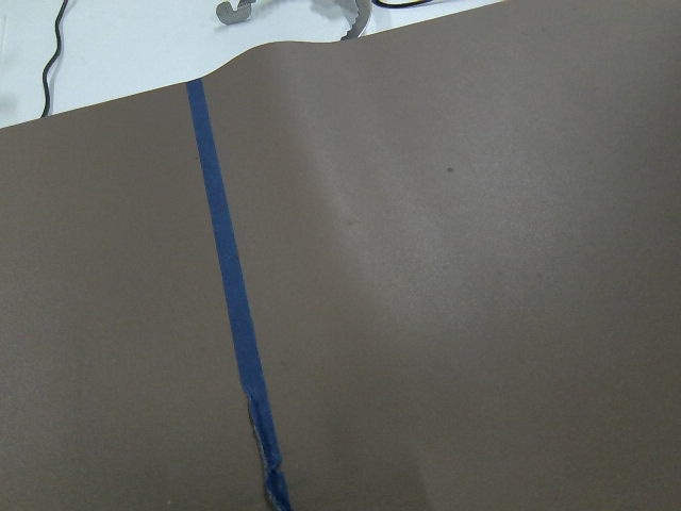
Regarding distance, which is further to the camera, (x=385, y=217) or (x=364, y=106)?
(x=364, y=106)

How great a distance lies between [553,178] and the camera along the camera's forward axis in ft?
0.832

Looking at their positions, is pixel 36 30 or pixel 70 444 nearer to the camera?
pixel 70 444

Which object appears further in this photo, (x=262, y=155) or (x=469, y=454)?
(x=262, y=155)

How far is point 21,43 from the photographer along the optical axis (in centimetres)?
50.7

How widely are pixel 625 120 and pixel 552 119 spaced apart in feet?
0.125

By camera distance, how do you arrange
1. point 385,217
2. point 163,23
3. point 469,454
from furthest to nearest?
point 163,23 → point 385,217 → point 469,454

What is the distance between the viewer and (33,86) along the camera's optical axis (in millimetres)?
475

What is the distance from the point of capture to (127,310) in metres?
0.236

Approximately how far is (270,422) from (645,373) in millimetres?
156

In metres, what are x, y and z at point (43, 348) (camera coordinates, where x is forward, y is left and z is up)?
(0.230, 0.139, -0.042)

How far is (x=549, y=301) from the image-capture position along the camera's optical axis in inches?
8.73

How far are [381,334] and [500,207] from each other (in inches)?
3.56

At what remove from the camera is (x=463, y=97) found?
285mm

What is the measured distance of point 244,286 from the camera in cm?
23.6

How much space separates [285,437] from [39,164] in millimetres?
215

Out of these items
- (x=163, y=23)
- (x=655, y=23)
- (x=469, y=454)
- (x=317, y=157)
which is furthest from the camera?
(x=163, y=23)

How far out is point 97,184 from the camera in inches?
10.81

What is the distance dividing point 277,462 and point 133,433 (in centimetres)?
6.3

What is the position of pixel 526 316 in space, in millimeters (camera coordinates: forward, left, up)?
(219, -82, -26)

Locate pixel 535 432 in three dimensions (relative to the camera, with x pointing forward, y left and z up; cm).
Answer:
(19.6, -7.7, -6.9)

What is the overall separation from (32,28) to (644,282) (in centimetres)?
60.3

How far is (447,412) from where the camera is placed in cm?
20.2
